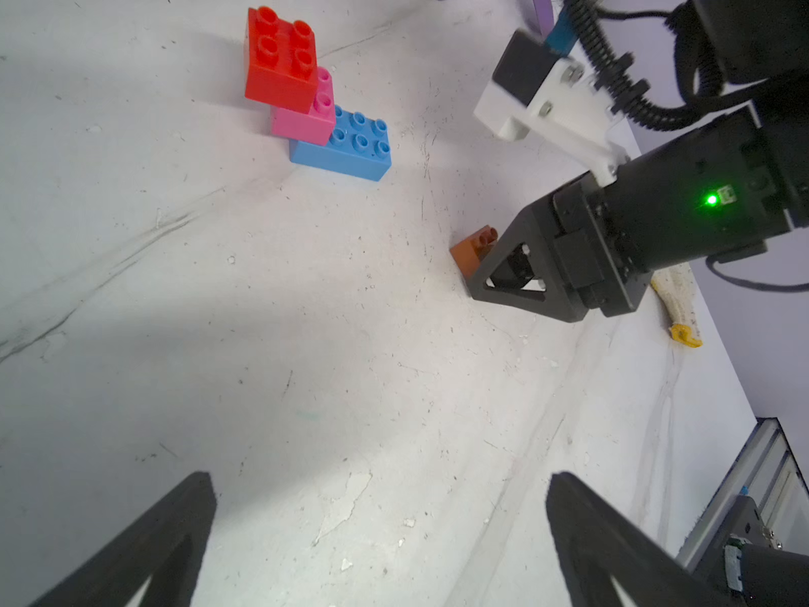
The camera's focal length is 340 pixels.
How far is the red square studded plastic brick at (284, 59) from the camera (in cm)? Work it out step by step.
True size ≈ 3.2 cm
Opposite edges: (246, 59), (315, 60)
Apparent size = √((315 − 246)² + (60 − 59)²) = 69 px
Distance from the camera = focal length × true size ÷ apparent size = 340 × 3.2 ÷ 69 = 15.8 cm
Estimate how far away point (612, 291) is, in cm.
16.8
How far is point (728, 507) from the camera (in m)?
0.370
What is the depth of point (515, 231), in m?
0.204
